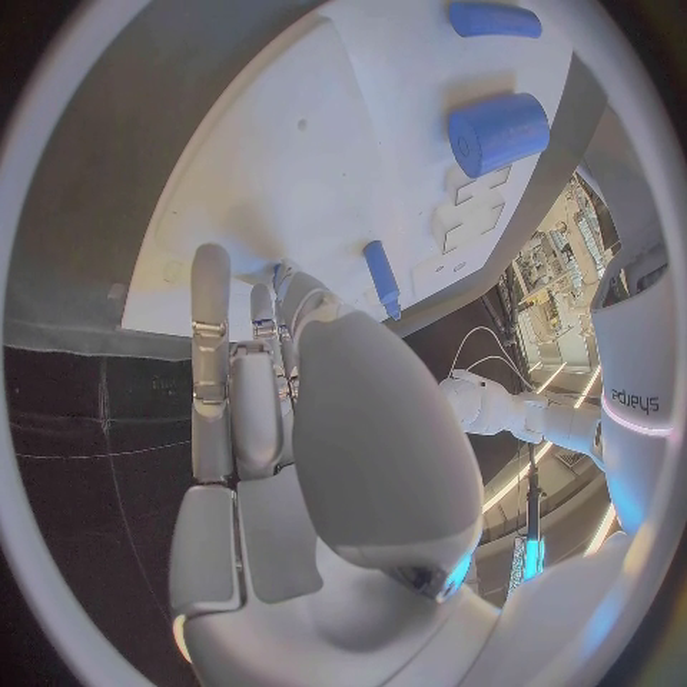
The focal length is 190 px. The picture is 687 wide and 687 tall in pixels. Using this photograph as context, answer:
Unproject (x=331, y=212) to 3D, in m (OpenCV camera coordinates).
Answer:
(-0.004, -0.070, 0.118)

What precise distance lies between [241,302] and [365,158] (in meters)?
0.142

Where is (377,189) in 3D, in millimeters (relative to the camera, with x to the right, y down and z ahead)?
(27, -81, 111)

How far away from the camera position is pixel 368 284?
0.750 ft

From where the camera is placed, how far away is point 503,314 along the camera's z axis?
0.644 metres

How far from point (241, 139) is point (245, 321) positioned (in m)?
0.161

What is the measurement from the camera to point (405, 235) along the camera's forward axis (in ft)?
0.536

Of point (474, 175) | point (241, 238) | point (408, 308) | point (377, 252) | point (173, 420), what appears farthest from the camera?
point (173, 420)

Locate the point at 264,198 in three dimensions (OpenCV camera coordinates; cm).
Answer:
(-4.1, -6.5, 9.2)

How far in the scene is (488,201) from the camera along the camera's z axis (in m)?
0.119

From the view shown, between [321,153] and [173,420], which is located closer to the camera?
[321,153]

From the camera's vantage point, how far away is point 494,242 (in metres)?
0.231

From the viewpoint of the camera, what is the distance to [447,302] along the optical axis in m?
0.504

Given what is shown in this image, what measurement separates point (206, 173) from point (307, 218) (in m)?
0.066

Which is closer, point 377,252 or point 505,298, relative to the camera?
point 377,252

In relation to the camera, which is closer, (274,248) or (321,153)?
(321,153)

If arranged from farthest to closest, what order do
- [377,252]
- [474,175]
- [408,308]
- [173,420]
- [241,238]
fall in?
[173,420] → [408,308] → [377,252] → [241,238] → [474,175]

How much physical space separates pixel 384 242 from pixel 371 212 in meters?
0.041

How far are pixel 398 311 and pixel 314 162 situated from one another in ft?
0.749

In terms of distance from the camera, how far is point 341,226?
132 mm

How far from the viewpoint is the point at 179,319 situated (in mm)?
151

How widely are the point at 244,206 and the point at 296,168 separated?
3.4 centimetres

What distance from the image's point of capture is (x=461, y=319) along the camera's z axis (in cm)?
69.0
